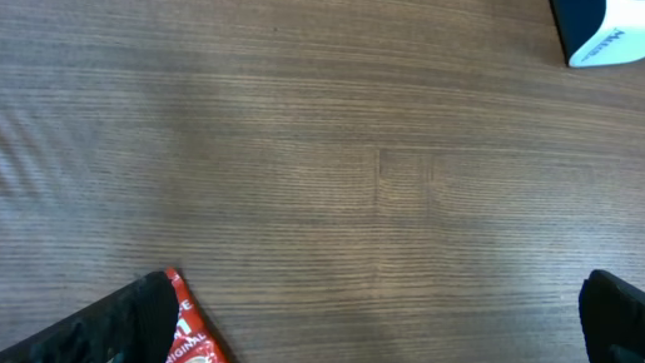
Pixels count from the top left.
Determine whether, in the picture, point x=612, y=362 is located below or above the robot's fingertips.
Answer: Below.
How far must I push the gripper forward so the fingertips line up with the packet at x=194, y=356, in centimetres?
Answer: 6.7 cm.
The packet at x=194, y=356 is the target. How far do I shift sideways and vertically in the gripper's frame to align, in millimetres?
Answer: Left: 94 mm; down: 113 mm.
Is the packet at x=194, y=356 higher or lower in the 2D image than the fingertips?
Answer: Lower.
